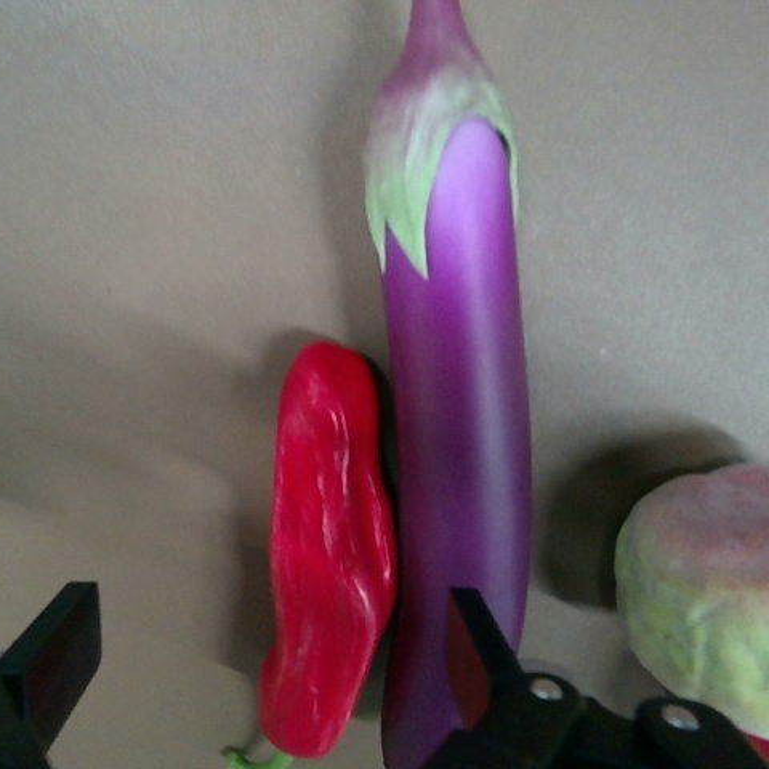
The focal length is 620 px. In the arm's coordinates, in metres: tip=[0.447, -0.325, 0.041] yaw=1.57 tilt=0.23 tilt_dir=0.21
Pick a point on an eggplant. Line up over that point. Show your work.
Eggplant: pixel (458, 450)
Spot straight below the gripper: (274, 585)
Gap right in the picture ≈ 0.050 m
Gap up in the picture ≈ 0.044 m
Picture right, in the arm's axes = (cos(yaw), sin(yaw)) = (cos(1.57), sin(1.57)) = (0.001, 1.000)
Picture up, in the arm's axes = (-sin(yaw), cos(yaw)) = (-1.000, 0.001)
Move = gap right · picture right + gap up · picture up = 0.050 · (0.001, 1.000) + 0.044 · (-1.000, 0.001) = (-0.044, 0.050) m
New position = tip + move = (0.447, -0.325) + (-0.044, 0.050) = (0.403, -0.275) m
Length of the move = √((-0.044)² + 0.050²) = 0.067 m
Already lined up (within 0.02 m)? 0.067 ≥ 0.02, so no
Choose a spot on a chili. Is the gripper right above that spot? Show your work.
Chili: pixel (327, 563)
Spot straight below the gripper: (274, 585)
Gap right in the picture ≈ 0.015 m
Gap up in the picture ≈ 0.009 m
Picture right, in the arm's axes = (cos(yaw), sin(yaw)) = (cos(1.57), sin(1.57)) = (0.001, 1.000)
Picture up, in the arm's axes = (-sin(yaw), cos(yaw)) = (-1.000, 0.001)
Move = gap right · picture right + gap up · picture up = 0.015 · (0.001, 1.000) + 0.009 · (-1.000, 0.001) = (-0.009, 0.015) m
New position = tip + move = (0.447, -0.325) + (-0.009, 0.015) = (0.438, -0.310) m
Length of the move = √((-0.009)² + 0.015²) = 0.017 m
Lined up (within 0.02 m)? 0.017 < 0.02, so yes
